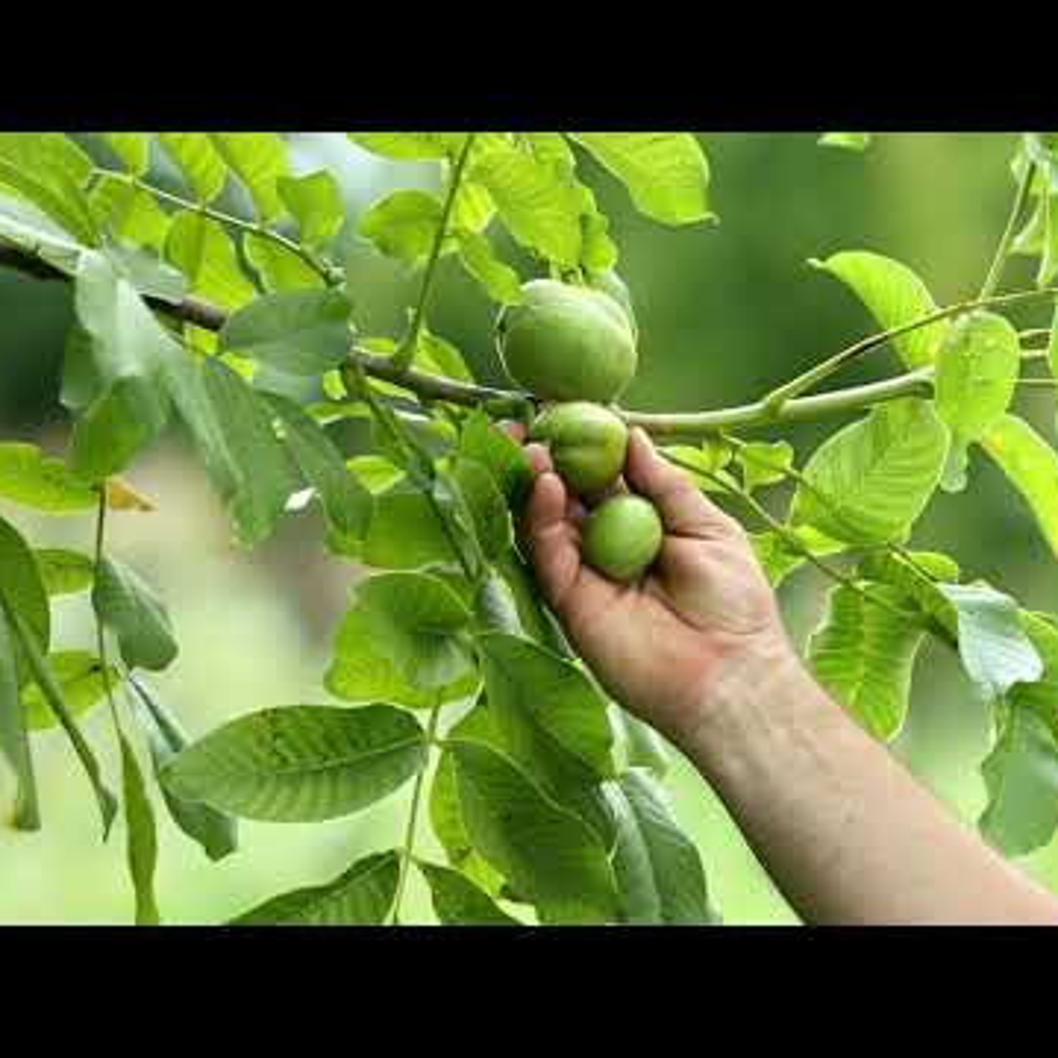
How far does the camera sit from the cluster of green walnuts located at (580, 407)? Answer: around 1.159 m
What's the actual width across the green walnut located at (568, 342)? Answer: around 0.053 m
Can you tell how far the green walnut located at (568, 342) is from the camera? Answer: around 1.175 m
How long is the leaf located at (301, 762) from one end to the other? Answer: around 0.090 m
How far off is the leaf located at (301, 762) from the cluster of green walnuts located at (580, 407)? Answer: around 0.169 m
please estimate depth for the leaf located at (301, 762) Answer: around 1.092 m
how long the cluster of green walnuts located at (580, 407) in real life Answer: around 0.114 m
